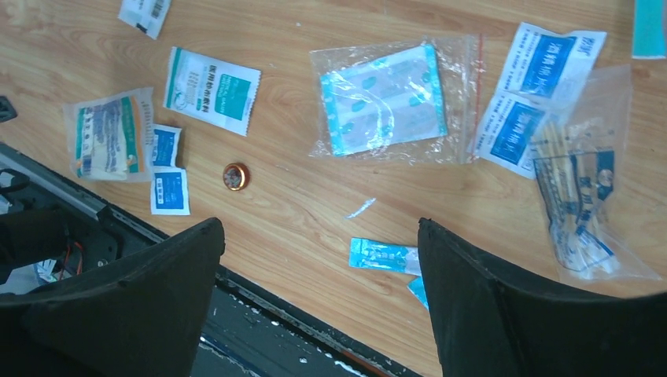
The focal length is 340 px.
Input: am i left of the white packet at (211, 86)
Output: No
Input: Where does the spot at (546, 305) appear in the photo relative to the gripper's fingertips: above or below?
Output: In the photo, the spot at (546, 305) is below the gripper's fingertips.
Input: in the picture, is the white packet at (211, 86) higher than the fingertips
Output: Yes.
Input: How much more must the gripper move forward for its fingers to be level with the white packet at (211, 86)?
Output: 188 millimetres ahead.
